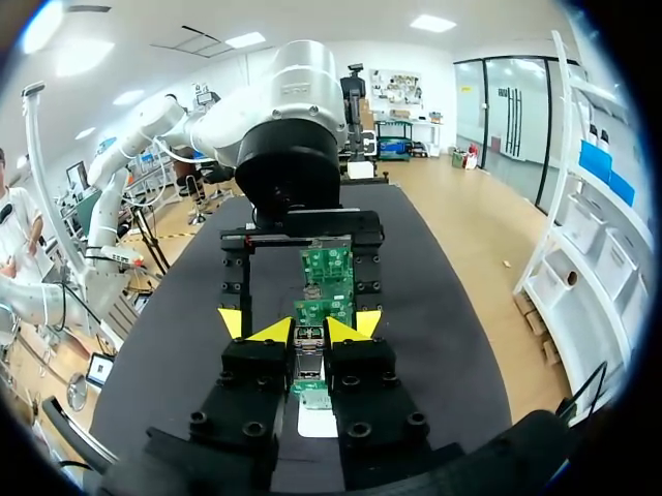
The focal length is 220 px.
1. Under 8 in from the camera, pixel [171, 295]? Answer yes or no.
No.
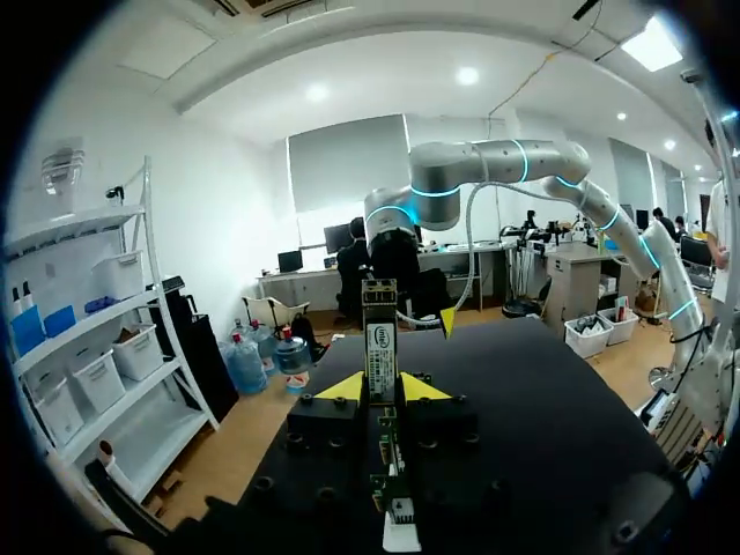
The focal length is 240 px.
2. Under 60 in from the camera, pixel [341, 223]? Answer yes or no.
No.
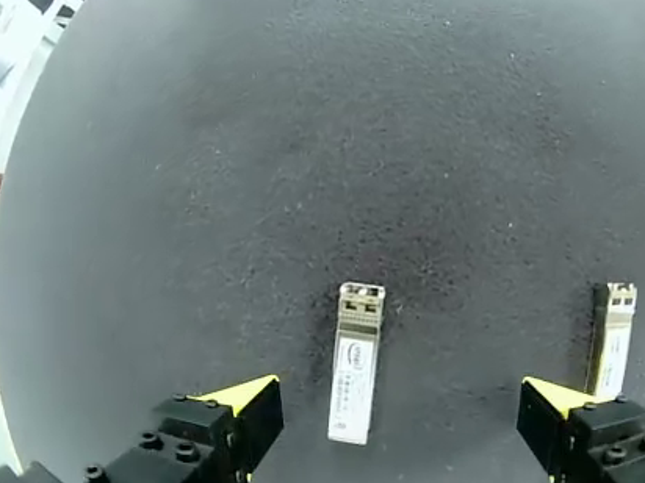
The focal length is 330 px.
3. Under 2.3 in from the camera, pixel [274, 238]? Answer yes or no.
No.
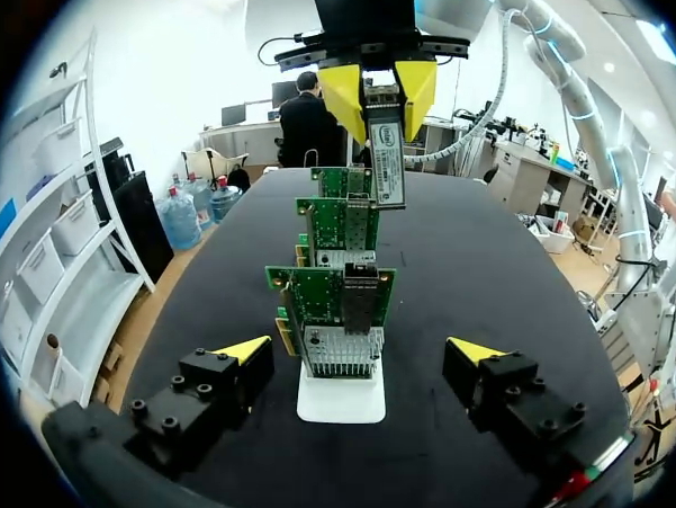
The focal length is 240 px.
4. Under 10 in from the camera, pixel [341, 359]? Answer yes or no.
Yes.
